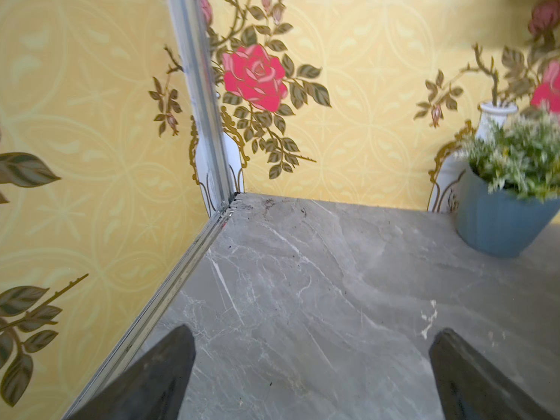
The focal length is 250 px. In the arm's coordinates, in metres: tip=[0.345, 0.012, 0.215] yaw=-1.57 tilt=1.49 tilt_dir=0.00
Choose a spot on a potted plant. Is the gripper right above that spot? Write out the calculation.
Potted plant: pixel (510, 199)
Where the gripper would land: below the image
Error right in the image ≈ 0.288 m
Error up in the image ≈ 0.248 m
Image right, in the arm's axes = (cos(yaw), sin(yaw)) = (cos(-1.57), sin(-1.57)) = (0.001, -1.000)
Image up, in the arm's axes = (-sin(yaw), cos(yaw)) = (1.000, 0.001)
Move = error right × image right + error up × image up = 0.288 × (0.001, -1.000) + 0.248 × (1.000, 0.001) = (0.248, -0.288) m
New position = tip + move = (0.345, 0.012) + (0.248, -0.288) = (0.593, -0.276) m
Length of the move = √(0.248² + (-0.288)²) = 0.380 m
Lined up (within 0.02 m)? 0.380 ≥ 0.02, so no
